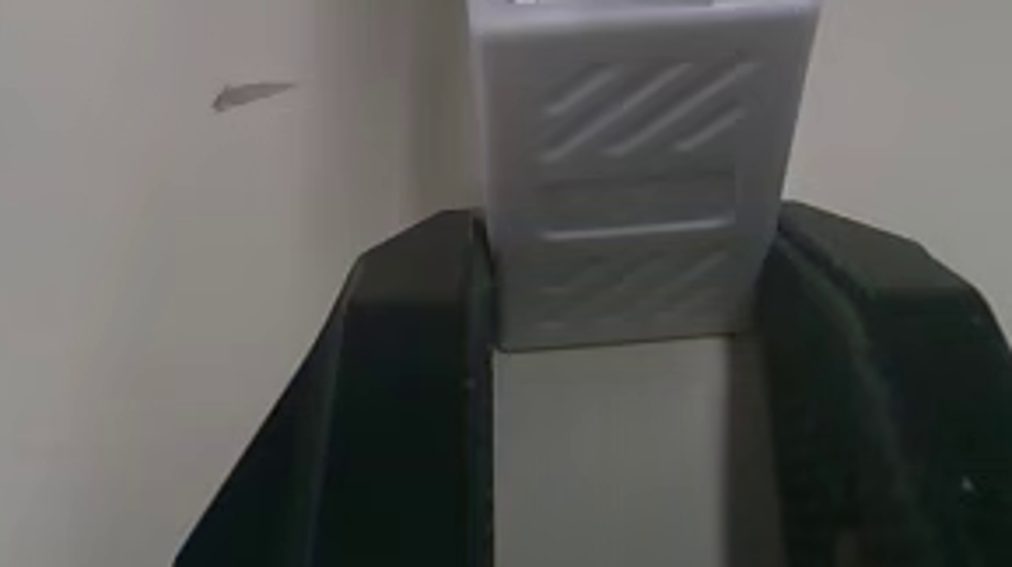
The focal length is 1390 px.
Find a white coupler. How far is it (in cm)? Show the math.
Pixel: (635, 120)
Edges: (481, 99), (802, 71)
Apparent span = sqrt((802 - 481)^2 + (99 - 71)^2) = 322 px
Actual span: about 1.9 cm
Distance = focal length * actual span / apparent span = 1390 * 1.9 / 322 = 8.2 cm
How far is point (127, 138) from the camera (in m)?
0.117
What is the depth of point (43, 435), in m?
0.100
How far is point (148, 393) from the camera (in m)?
0.102
